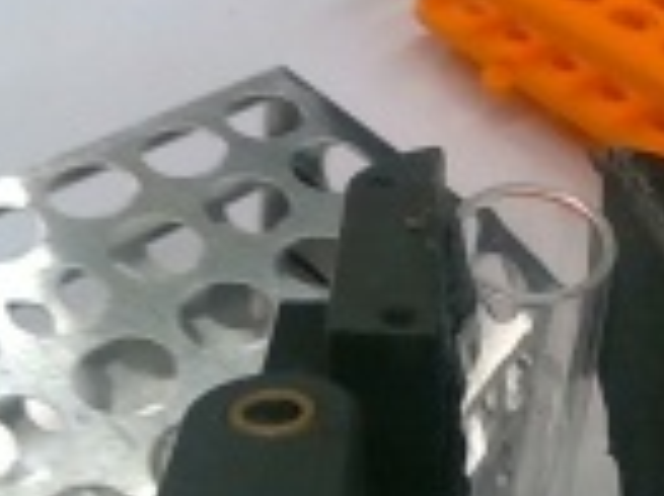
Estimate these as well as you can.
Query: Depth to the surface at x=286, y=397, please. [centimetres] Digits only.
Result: 7.6
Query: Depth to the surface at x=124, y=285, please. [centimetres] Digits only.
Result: 21.6
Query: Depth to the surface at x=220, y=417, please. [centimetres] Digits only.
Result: 7.4
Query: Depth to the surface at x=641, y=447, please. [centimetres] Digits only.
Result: 9.4
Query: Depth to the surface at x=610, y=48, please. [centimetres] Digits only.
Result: 34.3
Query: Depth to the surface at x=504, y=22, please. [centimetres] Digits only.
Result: 39.1
